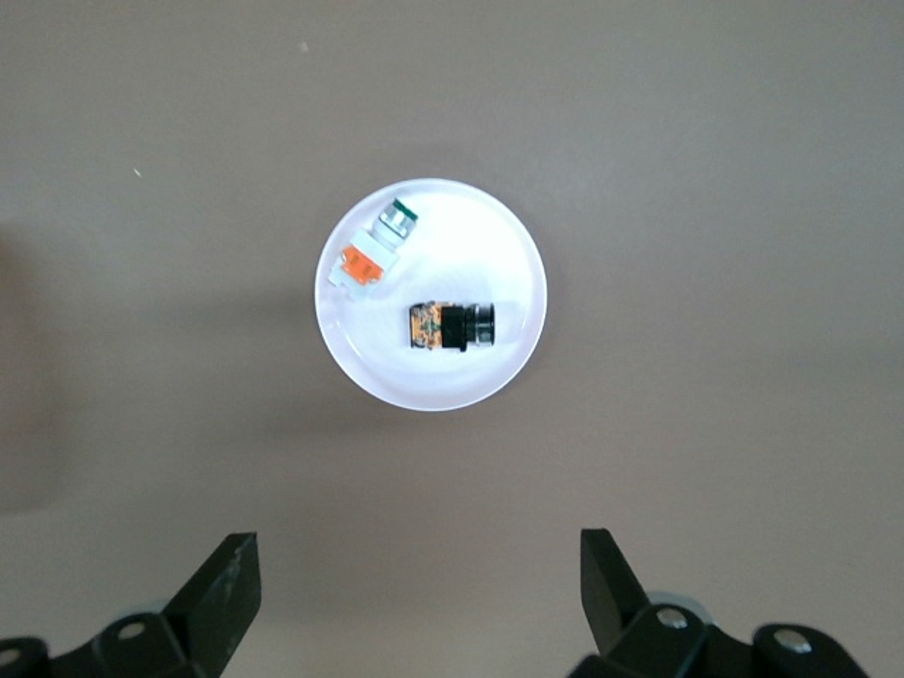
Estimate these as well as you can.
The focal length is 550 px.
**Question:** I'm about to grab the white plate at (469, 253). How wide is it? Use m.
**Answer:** 0.183 metres wide.

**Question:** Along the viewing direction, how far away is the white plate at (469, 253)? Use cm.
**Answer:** I'd estimate 43.9 centimetres.

